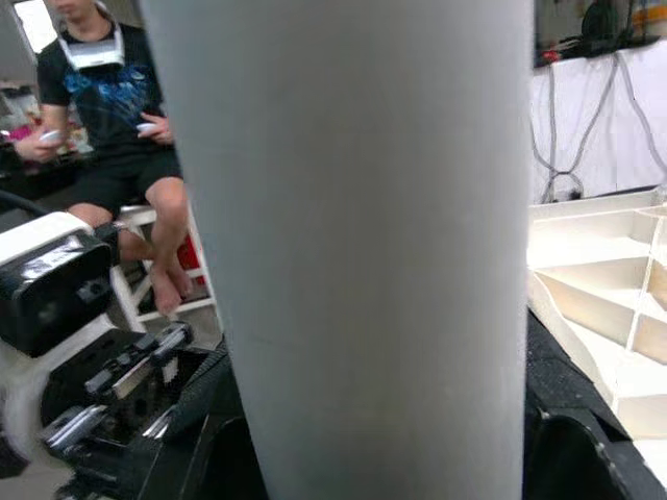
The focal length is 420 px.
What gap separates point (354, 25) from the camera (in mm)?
42

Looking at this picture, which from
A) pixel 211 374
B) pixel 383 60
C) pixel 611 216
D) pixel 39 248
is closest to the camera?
pixel 383 60

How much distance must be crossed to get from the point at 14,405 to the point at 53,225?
69mm

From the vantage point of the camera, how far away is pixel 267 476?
6.3cm

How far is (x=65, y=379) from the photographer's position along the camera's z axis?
0.165 metres

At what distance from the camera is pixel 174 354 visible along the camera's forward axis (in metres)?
0.187

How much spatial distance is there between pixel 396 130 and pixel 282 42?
0.59 inches

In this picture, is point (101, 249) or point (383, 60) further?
point (101, 249)

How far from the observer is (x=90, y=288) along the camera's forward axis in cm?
16.7

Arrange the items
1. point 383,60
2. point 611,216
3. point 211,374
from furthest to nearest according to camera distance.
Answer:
point 611,216, point 211,374, point 383,60

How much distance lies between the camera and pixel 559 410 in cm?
6.1

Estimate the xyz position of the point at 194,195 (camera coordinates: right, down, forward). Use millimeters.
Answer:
(-19, -7, 57)

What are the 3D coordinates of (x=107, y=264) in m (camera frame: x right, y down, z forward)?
(-0.092, 0.008, 0.169)

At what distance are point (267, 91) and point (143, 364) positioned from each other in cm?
16.1

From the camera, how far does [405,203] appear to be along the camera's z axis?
0.156ft

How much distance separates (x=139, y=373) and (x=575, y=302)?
0.294 metres

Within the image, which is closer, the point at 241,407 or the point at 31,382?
the point at 241,407

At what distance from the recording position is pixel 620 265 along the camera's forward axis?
32.5cm

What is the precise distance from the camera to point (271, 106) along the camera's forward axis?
45 mm

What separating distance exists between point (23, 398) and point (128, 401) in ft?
0.123

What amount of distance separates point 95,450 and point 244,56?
165 millimetres

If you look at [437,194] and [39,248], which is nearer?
[437,194]

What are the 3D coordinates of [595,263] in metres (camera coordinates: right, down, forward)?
(0.202, 0.014, 0.325)
